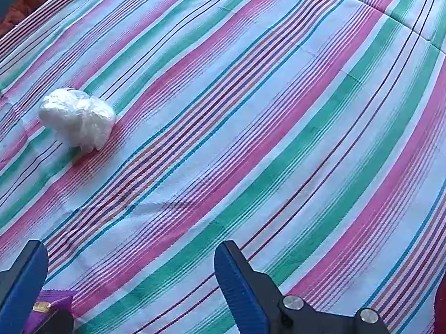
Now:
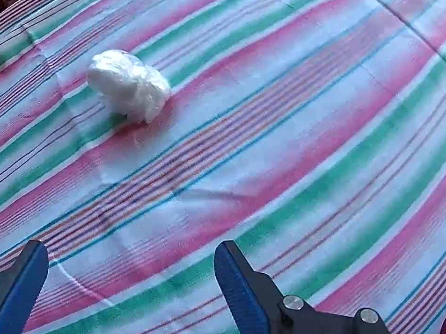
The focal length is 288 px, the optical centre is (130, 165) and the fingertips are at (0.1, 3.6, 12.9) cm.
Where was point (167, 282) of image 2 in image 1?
[130, 294]
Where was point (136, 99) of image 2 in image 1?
[83, 130]
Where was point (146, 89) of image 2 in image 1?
[90, 119]
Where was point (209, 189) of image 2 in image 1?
[157, 201]
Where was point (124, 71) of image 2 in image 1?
[69, 107]
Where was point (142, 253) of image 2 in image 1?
[105, 270]
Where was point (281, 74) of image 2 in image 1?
[217, 77]
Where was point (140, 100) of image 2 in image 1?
[86, 131]
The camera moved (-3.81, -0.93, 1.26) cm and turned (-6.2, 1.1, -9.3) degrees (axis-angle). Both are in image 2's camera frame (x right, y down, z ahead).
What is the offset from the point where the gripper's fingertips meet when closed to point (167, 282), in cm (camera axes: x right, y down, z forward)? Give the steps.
In image 1: (130, 294)
Lens distortion: too large to triangulate
Depth ≈ 16.5 cm
Right of the camera ≈ 2.3 cm
Down from the camera ≈ 7.1 cm
From the fingertips = (right, down, depth) - fingertips = (2.3, 7.1, 16.5) - (0.1, 3.6, 12.9) = (2.2, 3.5, 3.6) cm
Between the fingers? no
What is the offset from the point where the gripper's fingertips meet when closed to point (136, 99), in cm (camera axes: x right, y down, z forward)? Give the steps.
In image 1: (83, 130)
Lens distortion: small
Without the rotation = (83, 130) rotated by (6.2, -1.1, 9.3) degrees = (85, 90)
Parallax in x = 85 - 136 = -51 px
Pixels from centre = 85 - 130 = -45 px
Depth = (focal length × move right - pixels from centre × move ahead) / parallax = (288 × (-3.81) - (-45) × 1.26) / (-51) = (-1097.28 - (-56.7)) / (-51) = -1040.58 / (-51) = 20.4 cm
Right of the camera = (x - centre x) × depth / focal length = (136 - 130) × 20.4 / 288 = 0.4 cm
Down from the camera = (y - centre y) × depth / focal length = (99 - 165) × 20.4 / 288 = -4.7 cm
From the fingertips = (right, down, depth) - fingertips = (0.4, -4.7, 20.4) - (0.1, 3.6, 12.9) = (0.3, -8.3, 7.5) cm
Between the fingers? no
